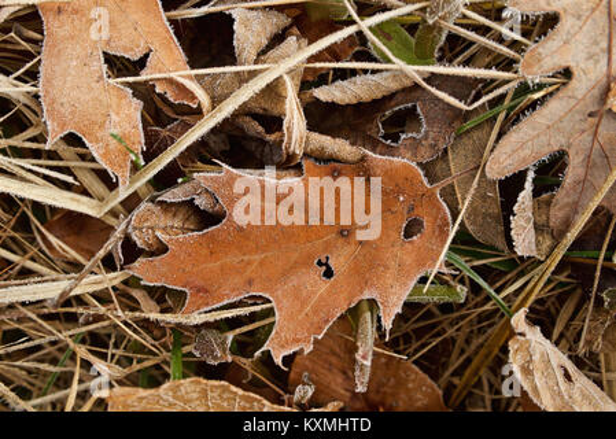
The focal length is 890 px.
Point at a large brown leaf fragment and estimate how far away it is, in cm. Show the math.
Pixel: (309, 248)
Opposite edges: (136, 273), (449, 221)
Apparent size = sqrt((449 - 136)**2 + (273 - 221)**2) = 317 px
Physical size ~ 12.0 cm
Depth = focal length * physical size / apparent size = 890 * 12.0 / 317 = 33.7 cm
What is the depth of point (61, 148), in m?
0.361
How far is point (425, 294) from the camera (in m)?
0.358
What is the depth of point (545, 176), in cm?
36.8
